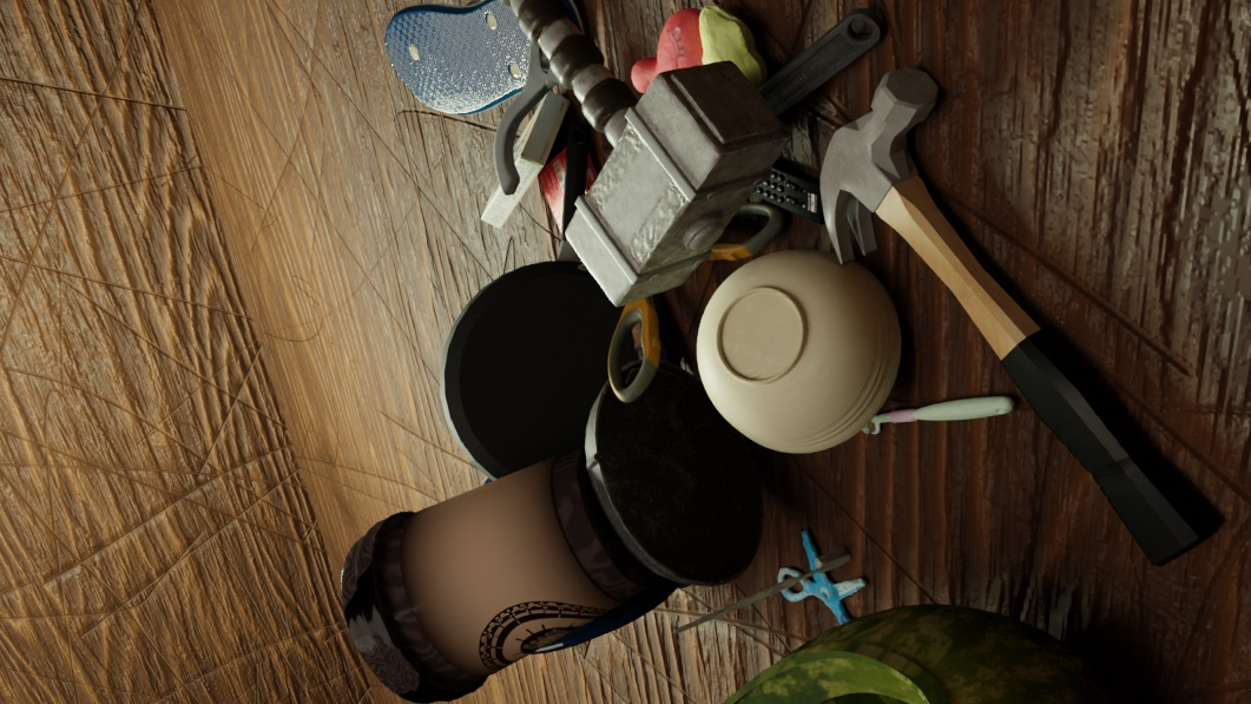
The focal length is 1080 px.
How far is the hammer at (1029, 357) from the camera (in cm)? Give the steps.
Opposite edges: (869, 106), (1164, 565)
Actual span across the view ≈ 33.4 cm
Apparent span = sqrt((1164 - 869)^2 + (565 - 106)^2) = 546 px
Depth = focal length * actual span / apparent span = 1080 * 33.4 / 546 = 66.1 cm
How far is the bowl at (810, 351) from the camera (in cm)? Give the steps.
Opposite edges: (695, 351), (901, 351)
Actual span across the view ≈ 14.5 cm
Apparent span = 901 - 695 = 206 px
Depth = focal length * actual span / apparent span = 1080 * 14.5 / 206 = 76.0 cm
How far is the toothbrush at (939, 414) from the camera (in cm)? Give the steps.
Opposite edges: (868, 424), (1014, 402)
Actual span across the view ≈ 10.4 cm
Apparent span = sqrt((1014 - 868)^2 + (424 - 402)^2) = 148 px
Depth = focal length * actual span / apparent span = 1080 * 10.4 / 148 = 75.9 cm
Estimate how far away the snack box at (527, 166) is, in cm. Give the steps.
Opposite edges: (557, 92), (495, 229)
Actual span across the view ≈ 14.9 cm
Apparent span = sqrt((557 - 495)^2 + (229 - 92)^2) = 150 px
Depth = focal length * actual span / apparent span = 1080 * 14.9 / 150 = 107.3 cm
